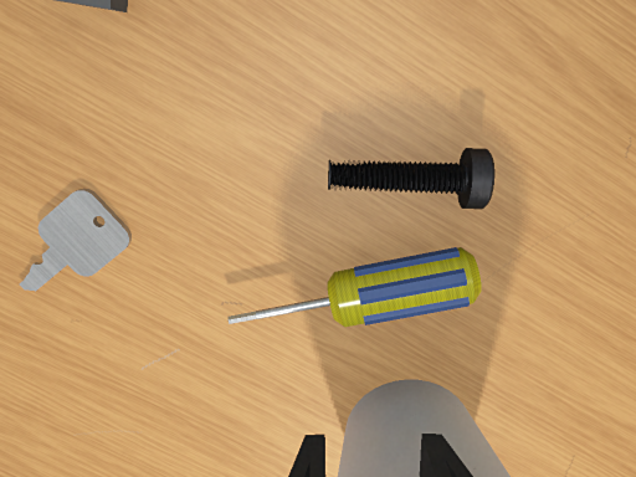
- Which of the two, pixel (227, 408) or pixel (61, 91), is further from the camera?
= pixel (227, 408)
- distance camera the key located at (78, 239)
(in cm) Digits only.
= 18.4
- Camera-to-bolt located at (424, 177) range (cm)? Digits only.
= 16.4
